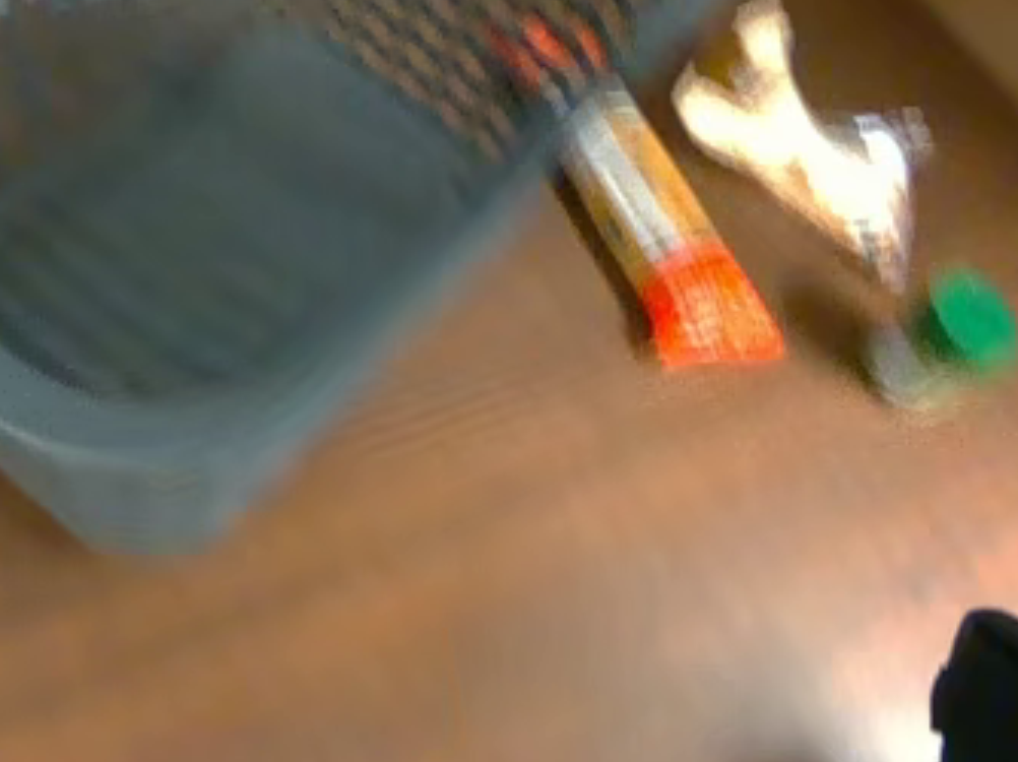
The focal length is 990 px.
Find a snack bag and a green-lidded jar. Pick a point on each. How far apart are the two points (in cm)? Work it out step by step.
Snack bag: at (717, 327), depth ≈ 66.9 cm
Green-lidded jar: at (946, 348), depth ≈ 65.1 cm
Offset across the image ≈ 14.8 cm
Depth offset = 66.9 − 65.1 = 1.8 cm
Distance = √(offset across the image² + depth offset²) = √(14.8² + 1.8²) = 14.9 cm
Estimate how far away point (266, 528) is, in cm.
54.7
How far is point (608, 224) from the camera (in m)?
0.710
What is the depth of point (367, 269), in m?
0.616
